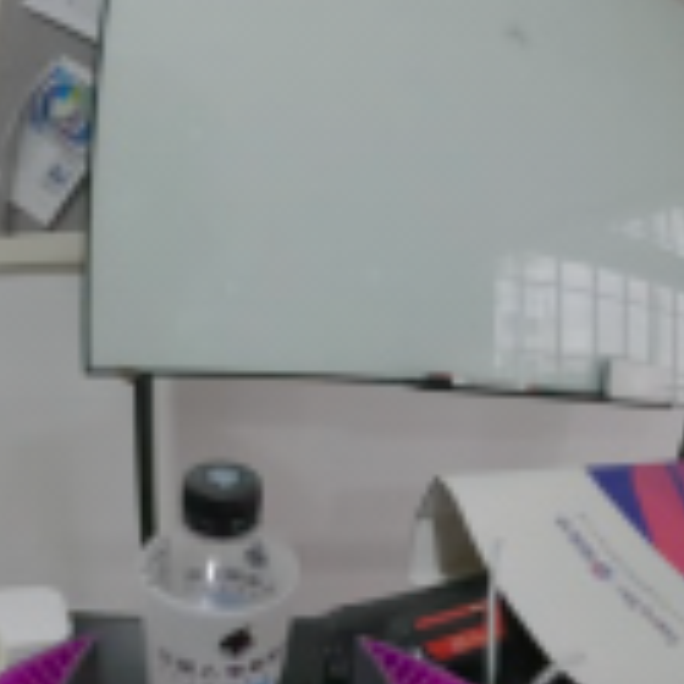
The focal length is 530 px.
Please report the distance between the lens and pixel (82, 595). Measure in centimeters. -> 108.5
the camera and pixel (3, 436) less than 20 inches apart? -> No.
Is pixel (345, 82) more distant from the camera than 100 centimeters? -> No.
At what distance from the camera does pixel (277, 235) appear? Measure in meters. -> 0.593
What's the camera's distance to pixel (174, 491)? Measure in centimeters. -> 108.6
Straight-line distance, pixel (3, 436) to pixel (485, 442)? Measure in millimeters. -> 1113
